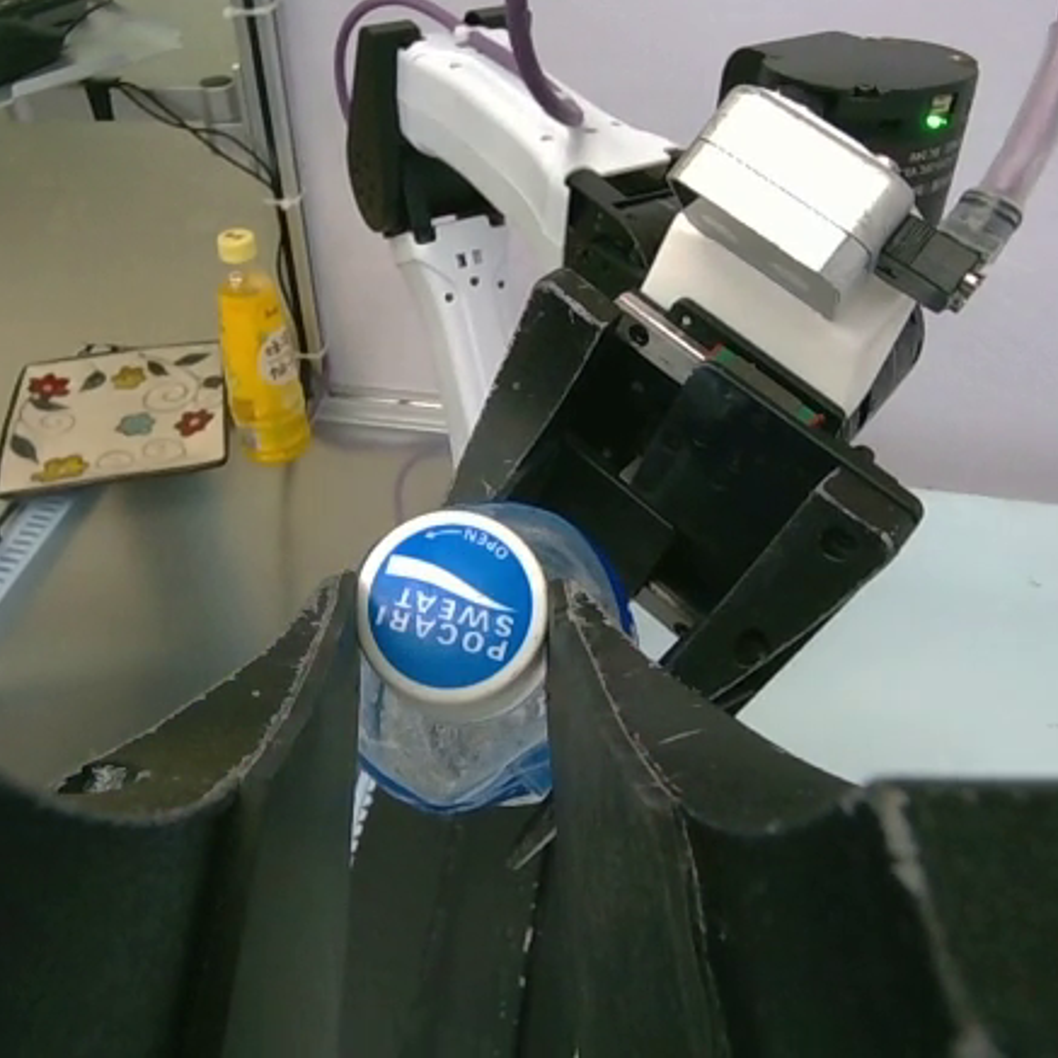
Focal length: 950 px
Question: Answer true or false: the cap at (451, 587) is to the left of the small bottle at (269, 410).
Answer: False

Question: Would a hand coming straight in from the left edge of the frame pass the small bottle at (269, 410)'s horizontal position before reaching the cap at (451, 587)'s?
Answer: Yes

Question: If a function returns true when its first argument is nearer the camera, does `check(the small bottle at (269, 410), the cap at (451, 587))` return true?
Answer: No

